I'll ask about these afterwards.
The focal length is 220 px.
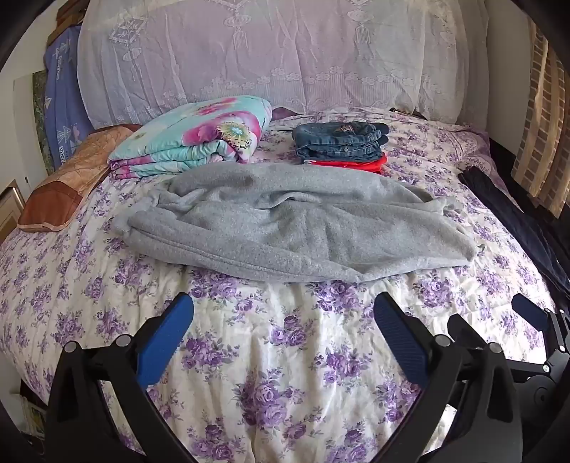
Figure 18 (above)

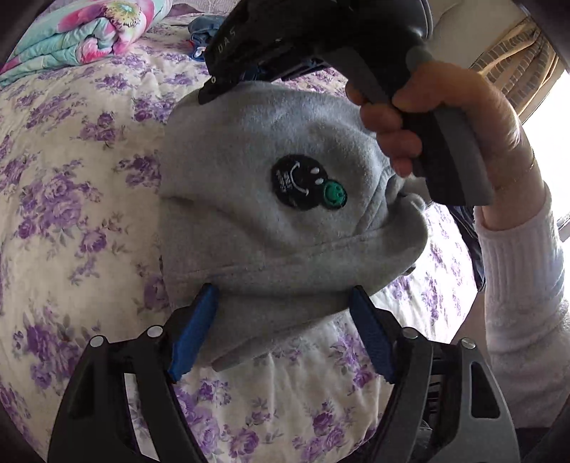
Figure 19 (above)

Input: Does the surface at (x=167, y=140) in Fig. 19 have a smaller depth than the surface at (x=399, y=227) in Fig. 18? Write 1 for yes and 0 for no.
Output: 1
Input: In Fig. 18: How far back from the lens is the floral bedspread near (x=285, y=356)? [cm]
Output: 21.7 cm
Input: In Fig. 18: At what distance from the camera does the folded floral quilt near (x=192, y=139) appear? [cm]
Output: 46.0 cm
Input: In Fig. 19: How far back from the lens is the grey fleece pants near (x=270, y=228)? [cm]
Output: 12.0 cm
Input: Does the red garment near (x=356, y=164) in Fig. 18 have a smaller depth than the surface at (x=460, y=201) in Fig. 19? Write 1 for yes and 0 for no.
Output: 0
